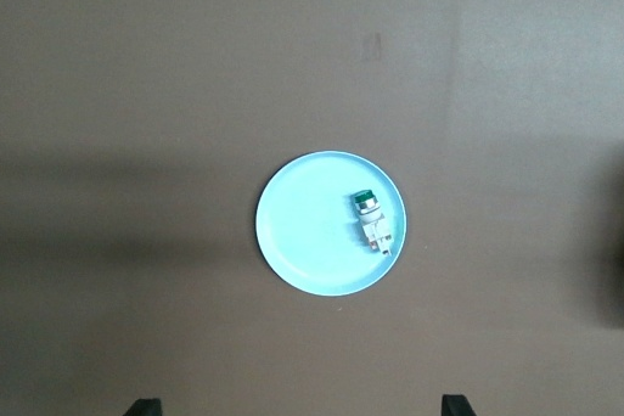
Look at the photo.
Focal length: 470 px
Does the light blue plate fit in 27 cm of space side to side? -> yep
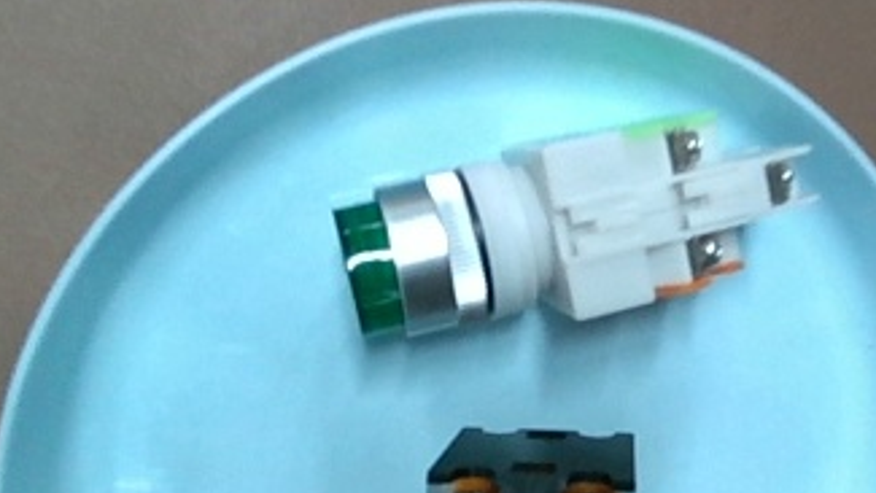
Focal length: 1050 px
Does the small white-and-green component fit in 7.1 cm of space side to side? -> yep
